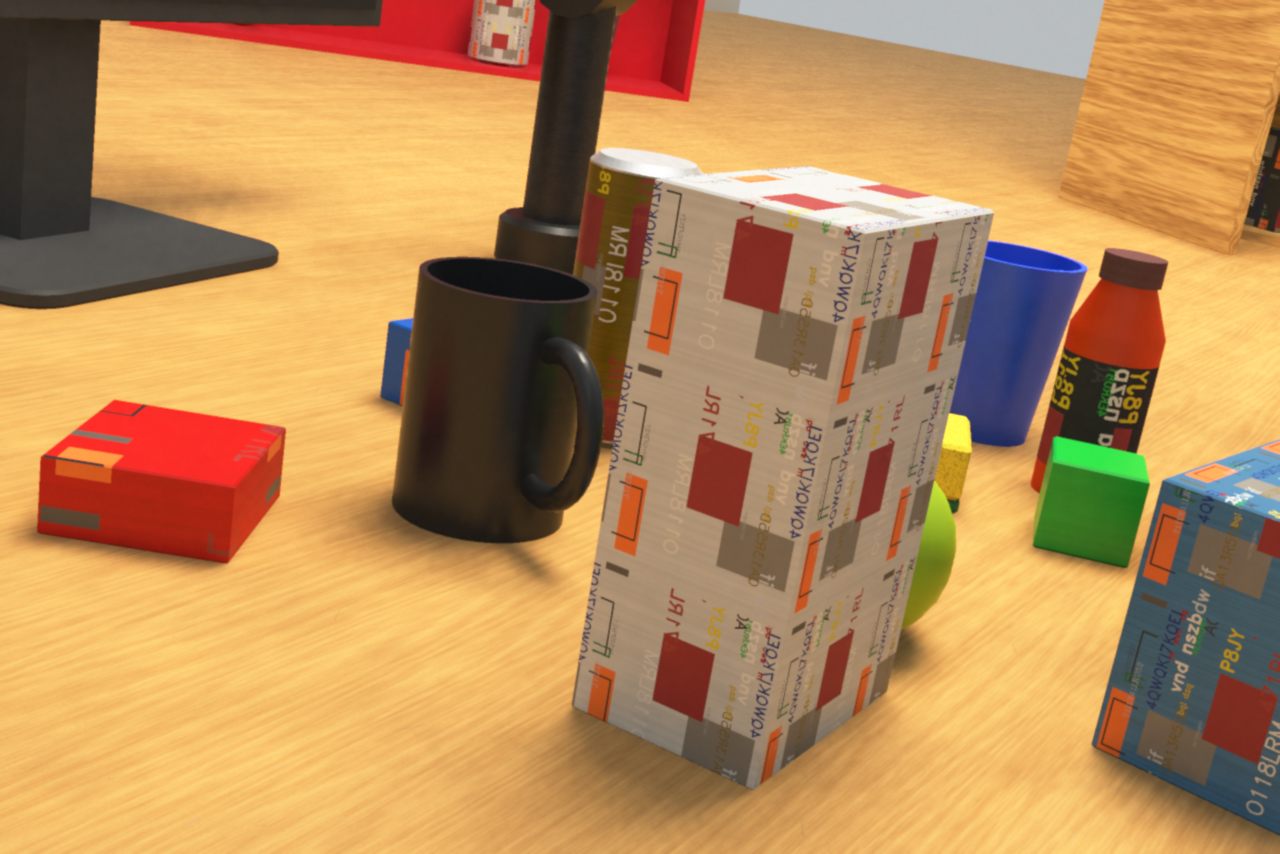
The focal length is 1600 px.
A gripper closing on the box at <161, 481> needs an opening of about 92 mm.
The mug at <497, 401> sits 599 mm from the camera.
The estimated distance from the bottle at <1109, 359> to the block at <1091, 502> is 90 mm.
Looking at the bottle and the box at <161, 481>, the camera sits closer to the box.
